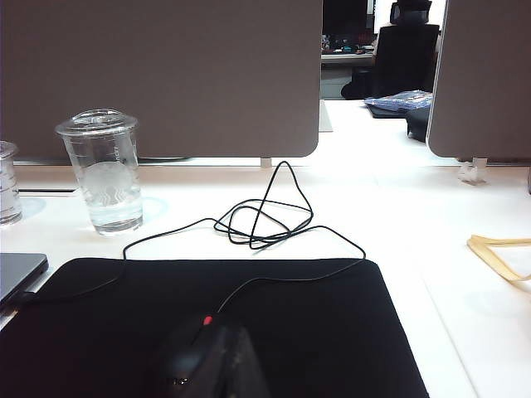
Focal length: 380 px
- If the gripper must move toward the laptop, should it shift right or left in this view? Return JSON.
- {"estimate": "left"}
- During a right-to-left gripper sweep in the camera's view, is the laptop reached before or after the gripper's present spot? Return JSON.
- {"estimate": "after"}
